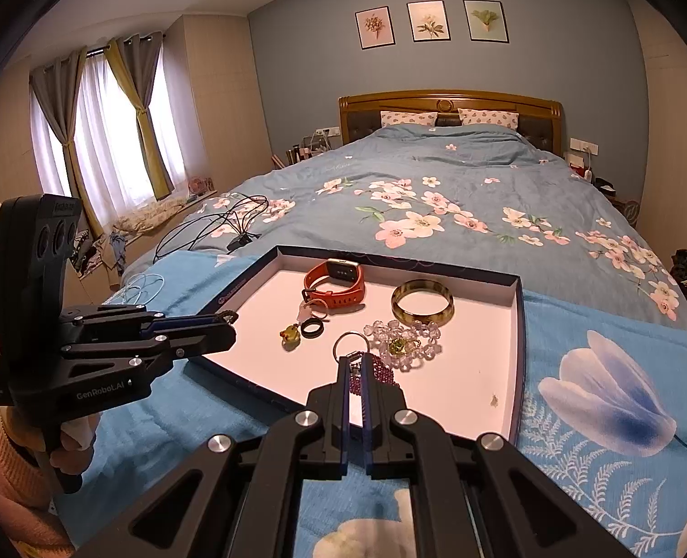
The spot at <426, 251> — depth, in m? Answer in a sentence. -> The camera sees the spot at <426, 251> at a depth of 0.478 metres.
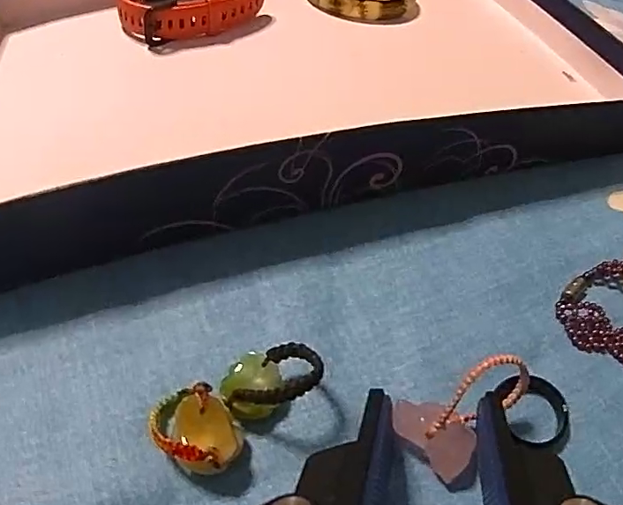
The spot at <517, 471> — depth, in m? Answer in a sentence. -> The camera sees the spot at <517, 471> at a depth of 0.084 metres.
